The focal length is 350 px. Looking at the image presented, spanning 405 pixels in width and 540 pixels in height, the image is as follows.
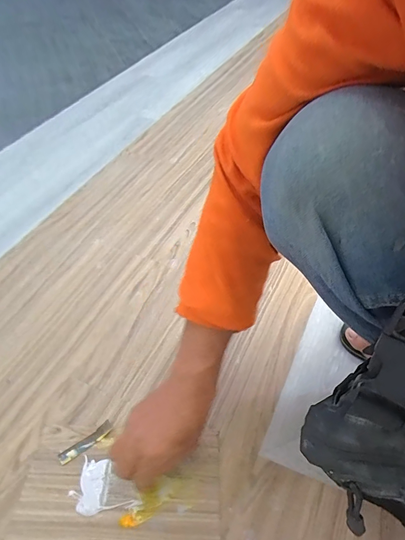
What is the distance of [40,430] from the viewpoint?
48.8cm

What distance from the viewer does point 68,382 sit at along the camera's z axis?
0.546m

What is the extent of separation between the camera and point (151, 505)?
0.408m

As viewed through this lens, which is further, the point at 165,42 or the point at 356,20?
the point at 165,42

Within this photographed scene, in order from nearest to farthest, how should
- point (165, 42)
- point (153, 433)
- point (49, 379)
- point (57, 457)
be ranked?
point (153, 433) < point (57, 457) < point (49, 379) < point (165, 42)

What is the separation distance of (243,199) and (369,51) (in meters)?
0.153

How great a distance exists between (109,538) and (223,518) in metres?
0.136

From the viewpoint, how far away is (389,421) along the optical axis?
17.2cm

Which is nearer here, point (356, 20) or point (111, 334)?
point (356, 20)

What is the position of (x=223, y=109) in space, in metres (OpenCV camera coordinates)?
(0.074, -0.490, 1.195)

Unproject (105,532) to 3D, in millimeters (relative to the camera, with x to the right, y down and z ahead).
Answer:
(-116, 311, 393)

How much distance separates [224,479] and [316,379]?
0.651 feet

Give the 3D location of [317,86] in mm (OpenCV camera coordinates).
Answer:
(71, -110, 228)

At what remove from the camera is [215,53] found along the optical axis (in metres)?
1.500

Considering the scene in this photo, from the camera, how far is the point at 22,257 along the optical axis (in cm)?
74.9

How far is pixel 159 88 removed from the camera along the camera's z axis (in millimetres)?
1288

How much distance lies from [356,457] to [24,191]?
3.020ft

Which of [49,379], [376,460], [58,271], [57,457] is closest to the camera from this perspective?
[376,460]

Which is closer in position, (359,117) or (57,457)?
(359,117)

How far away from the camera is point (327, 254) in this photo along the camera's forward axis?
223 mm

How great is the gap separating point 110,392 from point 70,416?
62 millimetres

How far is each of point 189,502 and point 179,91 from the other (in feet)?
4.024

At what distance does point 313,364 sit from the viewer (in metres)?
0.525
